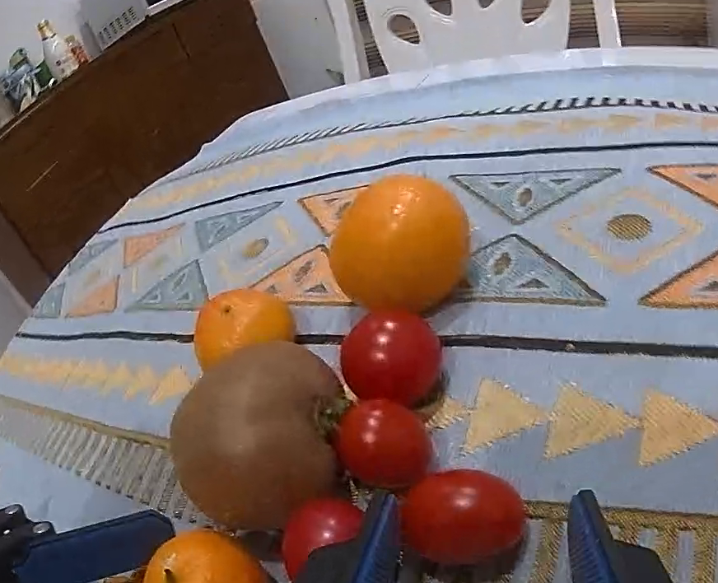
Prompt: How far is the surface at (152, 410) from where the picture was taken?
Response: 228 millimeters

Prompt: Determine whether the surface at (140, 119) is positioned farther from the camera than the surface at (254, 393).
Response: yes

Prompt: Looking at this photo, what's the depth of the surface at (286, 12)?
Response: 1797 millimeters

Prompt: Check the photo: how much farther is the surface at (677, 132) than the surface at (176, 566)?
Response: 107 millimeters

